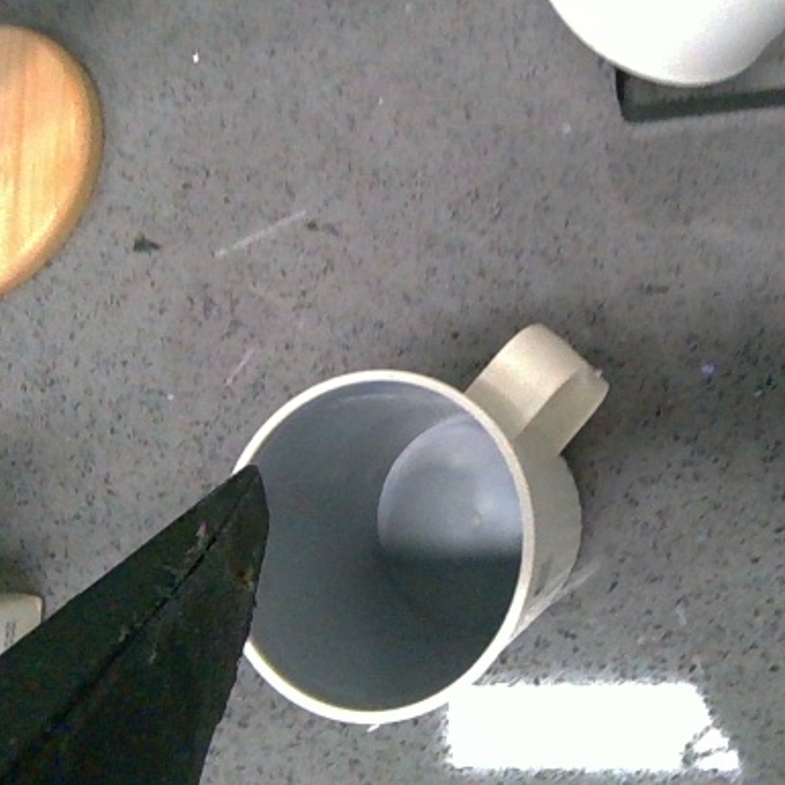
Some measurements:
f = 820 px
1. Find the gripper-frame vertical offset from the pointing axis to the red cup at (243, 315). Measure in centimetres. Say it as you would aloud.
Red cup not found.
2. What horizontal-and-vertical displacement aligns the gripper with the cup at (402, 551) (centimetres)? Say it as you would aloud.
Left: five centimetres, down: fifteen centimetres.
